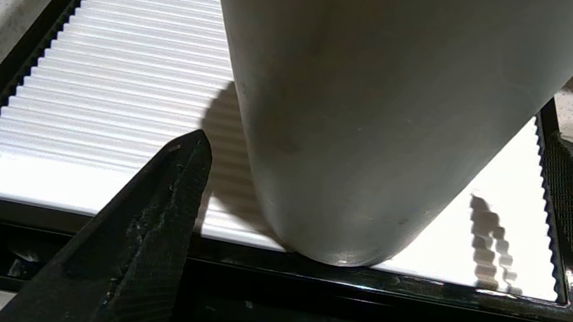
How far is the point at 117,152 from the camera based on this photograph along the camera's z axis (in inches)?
6.29

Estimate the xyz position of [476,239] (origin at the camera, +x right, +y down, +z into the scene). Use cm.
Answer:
(6.2, 2.6, 14.4)

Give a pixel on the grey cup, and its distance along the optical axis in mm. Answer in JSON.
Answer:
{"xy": [397, 73], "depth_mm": 64}

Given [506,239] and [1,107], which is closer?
[506,239]

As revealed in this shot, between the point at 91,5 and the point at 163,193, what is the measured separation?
5.46 inches

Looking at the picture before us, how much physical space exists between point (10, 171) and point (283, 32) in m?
0.123

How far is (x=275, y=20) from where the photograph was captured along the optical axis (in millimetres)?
68

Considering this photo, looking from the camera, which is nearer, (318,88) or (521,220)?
(318,88)

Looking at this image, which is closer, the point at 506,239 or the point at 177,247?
the point at 177,247

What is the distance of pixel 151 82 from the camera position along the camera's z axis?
178mm

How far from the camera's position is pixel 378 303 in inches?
5.39

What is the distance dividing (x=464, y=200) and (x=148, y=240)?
0.359ft

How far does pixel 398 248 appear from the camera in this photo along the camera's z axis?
0.132 m

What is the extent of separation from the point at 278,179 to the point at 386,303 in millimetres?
57

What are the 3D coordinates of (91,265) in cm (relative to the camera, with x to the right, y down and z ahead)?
(-3.1, 1.7, 7.8)

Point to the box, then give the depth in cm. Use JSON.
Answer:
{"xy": [102, 73], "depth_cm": 18.0}

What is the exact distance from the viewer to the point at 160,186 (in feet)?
0.324

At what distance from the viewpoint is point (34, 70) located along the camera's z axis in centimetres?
18.0

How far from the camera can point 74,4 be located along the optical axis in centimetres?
20.3
